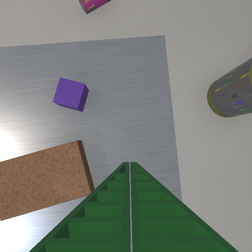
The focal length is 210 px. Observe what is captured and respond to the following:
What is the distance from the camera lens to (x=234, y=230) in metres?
0.315

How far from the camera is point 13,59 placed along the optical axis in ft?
1.074

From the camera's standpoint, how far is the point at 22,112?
1.056ft

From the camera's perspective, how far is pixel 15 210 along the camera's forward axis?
0.915ft

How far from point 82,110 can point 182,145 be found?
0.164m

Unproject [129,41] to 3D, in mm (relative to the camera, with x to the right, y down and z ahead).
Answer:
(6, -136, 332)

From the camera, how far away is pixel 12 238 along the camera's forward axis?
0.309m

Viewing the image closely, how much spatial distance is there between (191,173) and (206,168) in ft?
0.085

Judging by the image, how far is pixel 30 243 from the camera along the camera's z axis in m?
0.309

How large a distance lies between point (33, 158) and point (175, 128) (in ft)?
0.695

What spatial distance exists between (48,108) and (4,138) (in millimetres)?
80

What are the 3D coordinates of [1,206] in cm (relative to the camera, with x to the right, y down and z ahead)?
(-16.6, 10.8, 27.9)

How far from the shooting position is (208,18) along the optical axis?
1.108 feet

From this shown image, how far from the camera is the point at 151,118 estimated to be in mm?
324

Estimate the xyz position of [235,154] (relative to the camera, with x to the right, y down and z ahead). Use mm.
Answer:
(172, 45, 323)

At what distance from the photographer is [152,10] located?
337 mm
